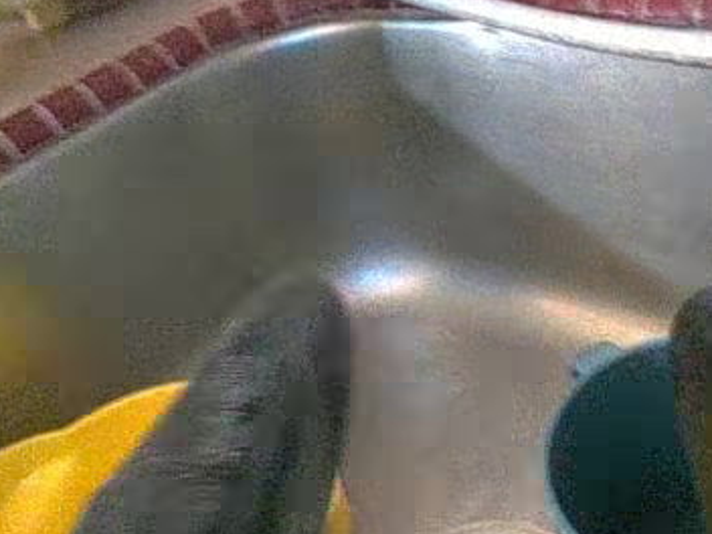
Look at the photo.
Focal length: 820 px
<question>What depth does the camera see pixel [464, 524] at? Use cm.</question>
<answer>around 30.4 cm</answer>
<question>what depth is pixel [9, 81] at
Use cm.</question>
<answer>around 36.6 cm</answer>
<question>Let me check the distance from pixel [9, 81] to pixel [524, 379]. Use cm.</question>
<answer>around 25.4 cm</answer>
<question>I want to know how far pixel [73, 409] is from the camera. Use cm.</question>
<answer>around 34.6 cm</answer>
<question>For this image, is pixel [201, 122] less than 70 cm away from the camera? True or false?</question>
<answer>true</answer>
